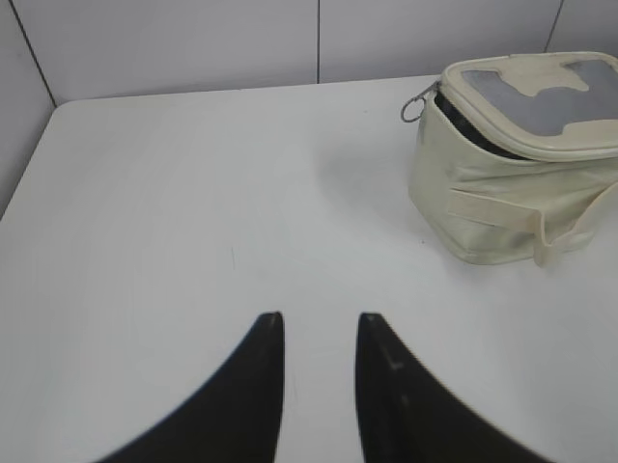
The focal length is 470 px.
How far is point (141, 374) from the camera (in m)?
0.38
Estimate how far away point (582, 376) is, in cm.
36.9
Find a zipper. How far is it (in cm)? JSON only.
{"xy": [484, 134], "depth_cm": 37.2}
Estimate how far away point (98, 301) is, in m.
0.43
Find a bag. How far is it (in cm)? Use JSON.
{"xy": [512, 163], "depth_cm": 36.0}
